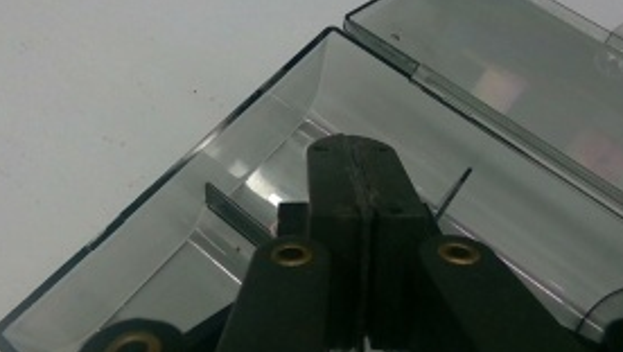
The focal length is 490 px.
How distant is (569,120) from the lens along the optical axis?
206mm

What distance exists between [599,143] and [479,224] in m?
0.071

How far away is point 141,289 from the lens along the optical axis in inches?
5.99

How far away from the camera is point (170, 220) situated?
0.140 meters

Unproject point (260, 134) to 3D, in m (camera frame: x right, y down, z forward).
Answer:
(-0.016, -0.014, 0.158)

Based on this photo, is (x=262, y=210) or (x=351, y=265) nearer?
(x=351, y=265)

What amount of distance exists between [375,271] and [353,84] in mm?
110

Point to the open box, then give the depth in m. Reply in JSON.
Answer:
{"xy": [301, 125], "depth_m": 0.186}

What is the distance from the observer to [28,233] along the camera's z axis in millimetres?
158

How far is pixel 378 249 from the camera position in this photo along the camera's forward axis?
79mm

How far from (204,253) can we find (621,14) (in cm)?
23.4

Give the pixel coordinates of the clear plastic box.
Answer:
(199,183)

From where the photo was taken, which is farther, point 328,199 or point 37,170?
point 37,170

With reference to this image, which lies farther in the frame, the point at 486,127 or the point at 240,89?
the point at 240,89

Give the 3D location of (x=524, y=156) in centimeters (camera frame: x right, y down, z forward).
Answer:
(6.2, -0.6, 14.4)

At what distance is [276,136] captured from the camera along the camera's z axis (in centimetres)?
17.3

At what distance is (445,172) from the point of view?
18.4 centimetres

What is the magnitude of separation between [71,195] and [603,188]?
0.167m

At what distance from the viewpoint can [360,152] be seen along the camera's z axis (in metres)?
0.105
